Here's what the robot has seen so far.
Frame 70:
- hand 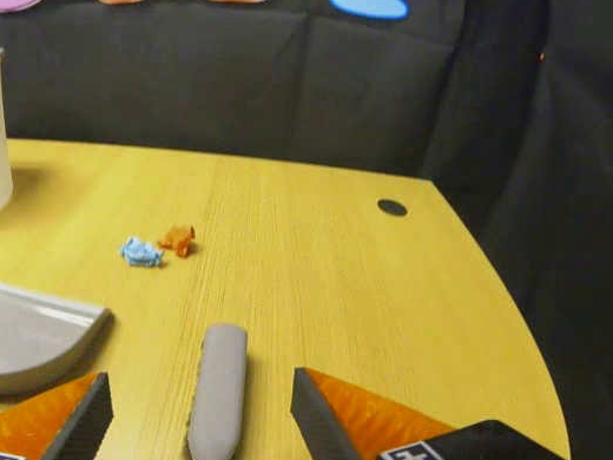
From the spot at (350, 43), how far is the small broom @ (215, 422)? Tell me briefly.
Looks like 29.9 in.
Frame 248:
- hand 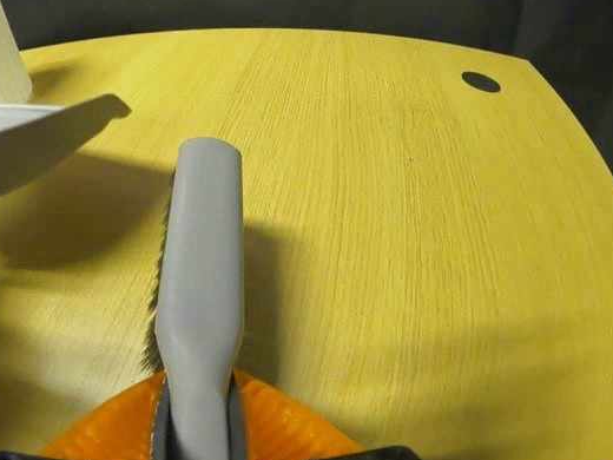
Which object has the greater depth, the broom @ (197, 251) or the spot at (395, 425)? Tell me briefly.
The spot at (395, 425), I'd say.
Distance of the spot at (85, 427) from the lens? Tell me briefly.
Depth: 3.3 in.
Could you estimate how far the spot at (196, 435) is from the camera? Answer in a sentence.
I'd say 3.8 in.
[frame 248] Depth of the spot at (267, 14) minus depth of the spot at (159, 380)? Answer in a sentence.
The spot at (267, 14) is farther by 14.5 in.
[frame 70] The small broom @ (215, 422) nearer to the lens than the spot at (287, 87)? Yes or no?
Yes.
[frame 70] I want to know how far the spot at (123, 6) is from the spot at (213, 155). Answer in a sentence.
It comes to 16.4 in.
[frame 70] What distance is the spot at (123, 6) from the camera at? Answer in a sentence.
It's roughly 22.8 in from the lens.
